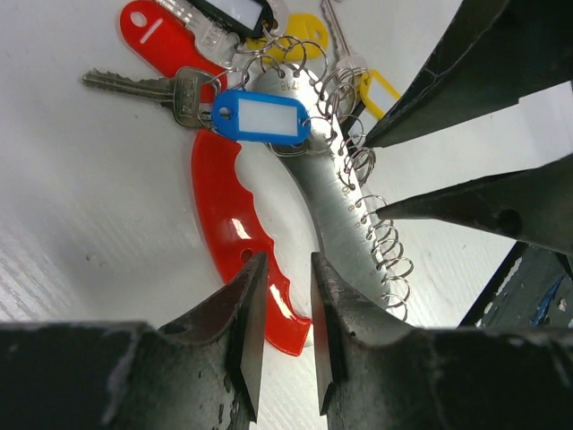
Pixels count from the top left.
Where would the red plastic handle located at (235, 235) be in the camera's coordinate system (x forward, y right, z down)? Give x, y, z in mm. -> 157, -25, 9
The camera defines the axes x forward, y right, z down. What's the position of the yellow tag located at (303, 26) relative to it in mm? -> 177, 6, -96
